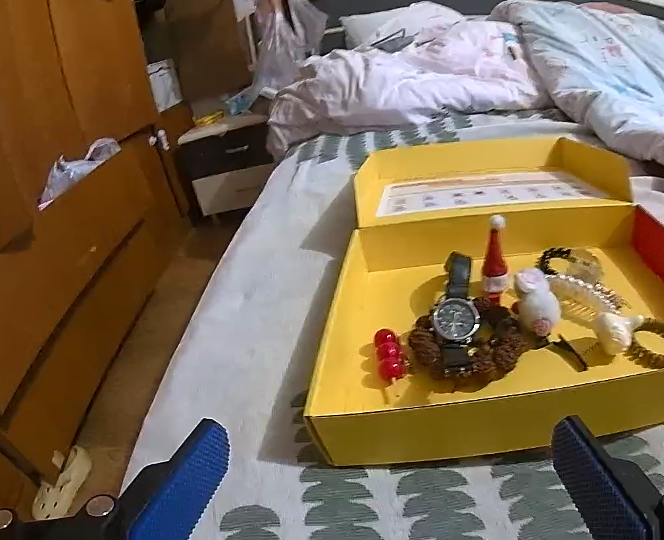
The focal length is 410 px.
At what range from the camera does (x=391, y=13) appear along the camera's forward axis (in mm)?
1270

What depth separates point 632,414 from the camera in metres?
0.190

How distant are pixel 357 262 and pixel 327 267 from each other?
5.1 centimetres

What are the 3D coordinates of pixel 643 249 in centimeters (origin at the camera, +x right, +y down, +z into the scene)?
(33.5, -3.1, 34.7)

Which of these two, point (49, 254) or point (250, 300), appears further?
point (49, 254)

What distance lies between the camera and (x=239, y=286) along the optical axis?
0.488 meters

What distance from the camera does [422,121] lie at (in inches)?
34.94

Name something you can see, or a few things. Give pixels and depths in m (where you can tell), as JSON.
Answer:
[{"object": "wristwatch", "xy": [455, 317], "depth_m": 0.315}, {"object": "brown beaded bracelet", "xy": [503, 348]}, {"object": "open yellow box", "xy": [512, 411], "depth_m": 0.202}, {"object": "coiled hair tie", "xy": [657, 347]}]

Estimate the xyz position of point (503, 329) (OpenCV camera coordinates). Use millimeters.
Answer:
(134, 46, 297)

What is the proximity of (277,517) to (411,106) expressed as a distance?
0.868 m

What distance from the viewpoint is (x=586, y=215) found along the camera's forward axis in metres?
0.378

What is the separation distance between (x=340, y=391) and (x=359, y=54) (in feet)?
3.010

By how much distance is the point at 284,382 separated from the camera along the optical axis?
32.4 cm

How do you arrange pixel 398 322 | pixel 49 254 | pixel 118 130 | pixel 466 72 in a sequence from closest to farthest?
pixel 398 322, pixel 49 254, pixel 466 72, pixel 118 130

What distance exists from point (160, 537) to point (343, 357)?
0.251 meters

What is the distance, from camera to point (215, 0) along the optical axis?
1.429m

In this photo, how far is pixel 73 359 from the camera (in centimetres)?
82.3

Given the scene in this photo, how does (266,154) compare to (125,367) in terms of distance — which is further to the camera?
(266,154)
